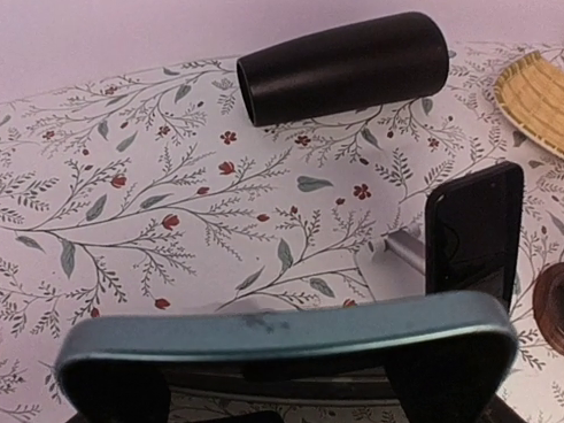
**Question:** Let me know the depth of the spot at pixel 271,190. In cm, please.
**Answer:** 35.0

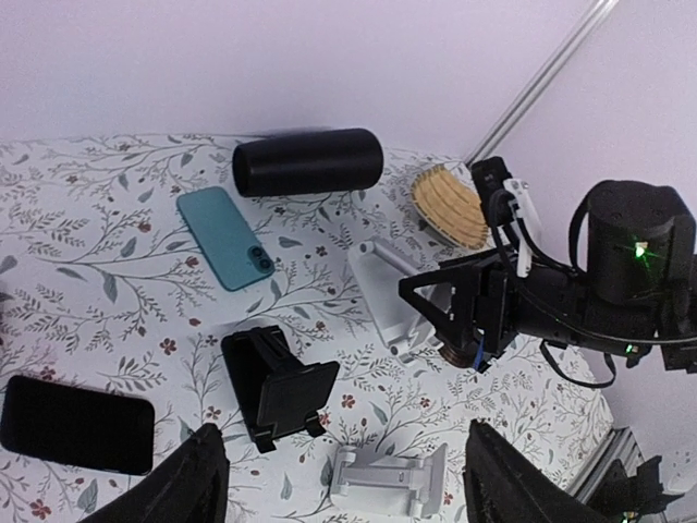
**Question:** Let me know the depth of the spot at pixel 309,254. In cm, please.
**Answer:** 48.3

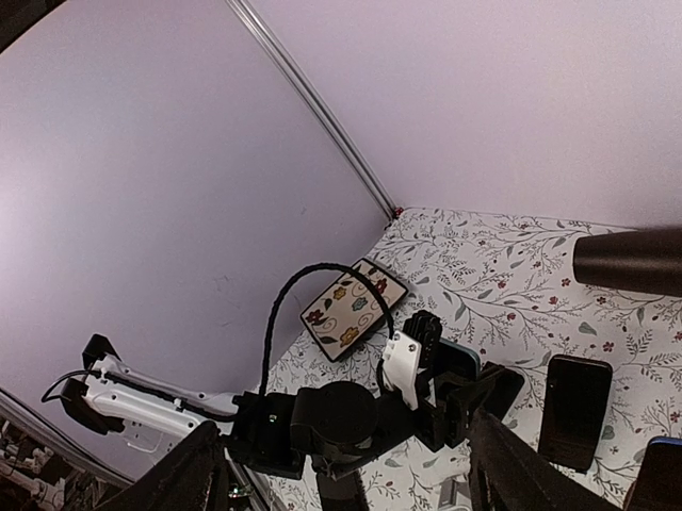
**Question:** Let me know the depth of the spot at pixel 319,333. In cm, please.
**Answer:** 77.8

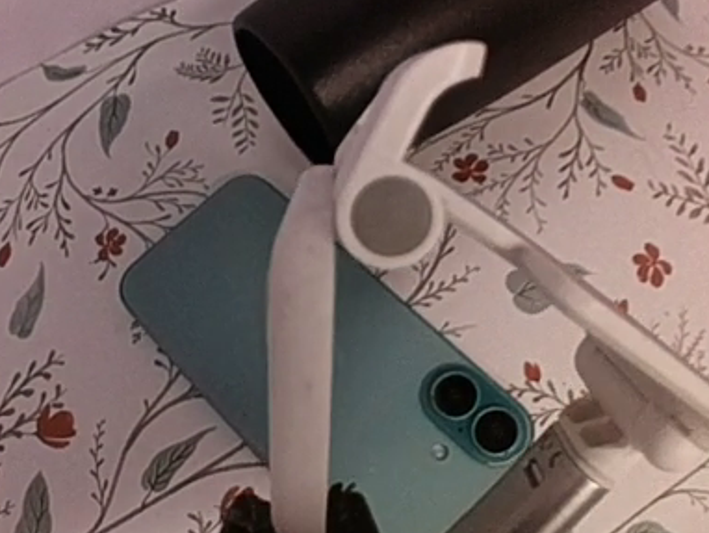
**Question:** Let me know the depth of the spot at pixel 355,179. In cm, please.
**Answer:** 6.8

